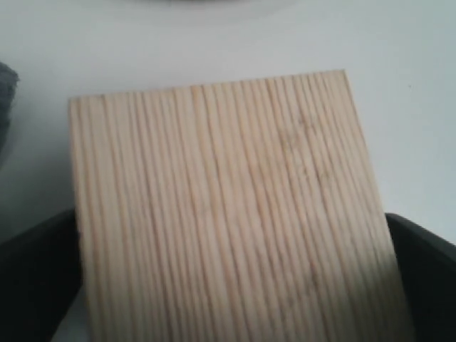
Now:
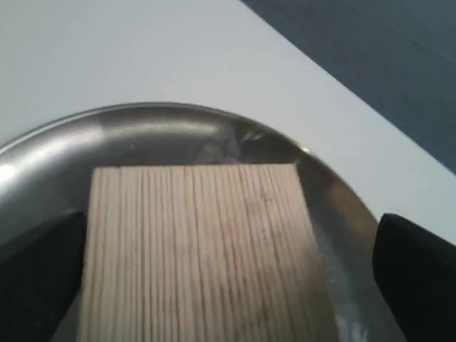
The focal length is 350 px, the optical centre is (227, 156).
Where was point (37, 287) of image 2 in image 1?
on the gripper
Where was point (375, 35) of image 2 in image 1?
out of view
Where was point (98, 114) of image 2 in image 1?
out of view
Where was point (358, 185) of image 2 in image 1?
out of view
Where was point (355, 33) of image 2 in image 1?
out of view
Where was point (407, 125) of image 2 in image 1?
out of view
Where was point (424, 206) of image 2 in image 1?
out of view
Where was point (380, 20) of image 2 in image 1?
out of view
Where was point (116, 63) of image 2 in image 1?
out of view
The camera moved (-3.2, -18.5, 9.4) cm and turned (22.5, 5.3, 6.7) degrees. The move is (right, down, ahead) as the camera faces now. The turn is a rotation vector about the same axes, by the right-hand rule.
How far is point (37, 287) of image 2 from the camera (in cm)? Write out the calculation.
In image 1: it moves with the camera, so can't triangulate
Estimated depth ≈ 9.2 cm
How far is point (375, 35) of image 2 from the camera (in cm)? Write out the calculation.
In image 1: out of view, so can't triangulate
Estimated depth ≈ 70.4 cm
